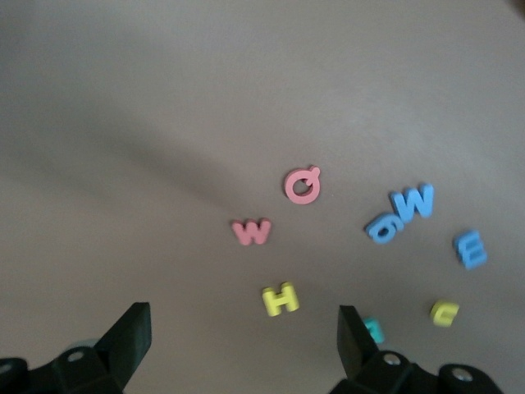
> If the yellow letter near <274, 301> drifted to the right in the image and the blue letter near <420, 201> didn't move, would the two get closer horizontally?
Yes.
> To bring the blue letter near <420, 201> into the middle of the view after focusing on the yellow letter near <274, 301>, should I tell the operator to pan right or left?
Right.
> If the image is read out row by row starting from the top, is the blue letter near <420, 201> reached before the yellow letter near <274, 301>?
Yes.
